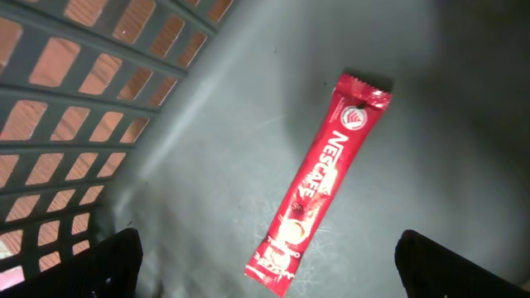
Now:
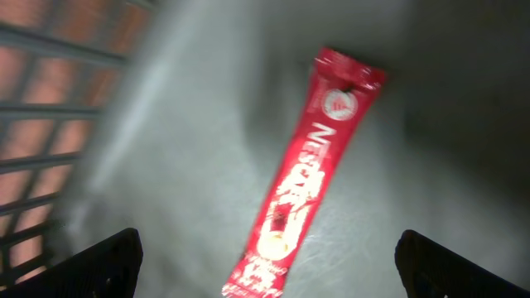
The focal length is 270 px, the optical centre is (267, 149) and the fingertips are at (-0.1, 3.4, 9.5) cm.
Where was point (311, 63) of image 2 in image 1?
[337, 81]
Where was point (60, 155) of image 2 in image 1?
[116, 144]
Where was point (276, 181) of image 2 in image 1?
[298, 177]
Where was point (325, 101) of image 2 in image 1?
[342, 114]
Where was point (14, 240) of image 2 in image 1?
[70, 213]
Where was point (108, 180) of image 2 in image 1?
[156, 168]
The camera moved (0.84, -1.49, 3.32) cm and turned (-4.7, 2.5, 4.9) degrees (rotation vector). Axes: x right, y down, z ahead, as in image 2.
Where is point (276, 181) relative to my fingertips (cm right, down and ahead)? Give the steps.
Same point in image 1: (298, 177)
Lens distortion: small
With the camera's turn undone = (298, 177) rotated by (4.7, -2.5, -4.9) degrees = (287, 152)
Shift in y = 152 - 181 = -29 px
Pixels from centre = 152 - 149 = 3 px
Depth = (focal length * move down - pixels from centre * move ahead) / shift = (270 * (-1.49) - 3 * 3.32) / (-29) = (-402.3 - 9.96) / (-29) = -412.26 / (-29) = 14.2 cm
Right of the camera = (x - centre x) * depth / focal length = (276 - 267) * 14.2 / 270 = 0.5 cm
Down from the camera = (y - centre y) * depth / focal length = (181 - 149) * 14.2 / 270 = 1.7 cm
From the fingertips = (right, down, depth) - fingertips = (0.5, 1.7, 14.2) - (-0.1, 3.4, 9.5) = (0.6, -1.7, 4.7) cm
Would closing now pinch that exact spot? no
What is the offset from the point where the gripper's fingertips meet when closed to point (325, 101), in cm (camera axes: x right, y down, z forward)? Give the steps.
Same point in image 1: (342, 114)
Lens distortion: small
With the camera's turn undone = (342, 114) rotated by (4.7, -2.5, -4.9) degrees = (326, 86)
Shift in y = 86 - 101 = -15 px
Pixels from centre = 86 - 149 = -63 px
Depth = (focal length * move down - pixels from centre * move ahead) / shift = (270 * (-1.49) - (-63) * 3.32) / (-15) = (-402.3 - (-209.16)) / (-15) = -193.14 / (-15) = 12.9 cm
Right of the camera = (x - centre x) * depth / focal length = (325 - 267) * 12.9 / 270 = 2.8 cm
Down from the camera = (y - centre y) * depth / focal length = (101 - 149) * 12.9 / 270 = -2.3 cm
From the fingertips = (right, down, depth) - fingertips = (2.8, -2.3, 12.9) - (-0.1, 3.4, 9.5) = (2.9, -5.7, 3.4) cm
Would closing now pinch that exact spot? no
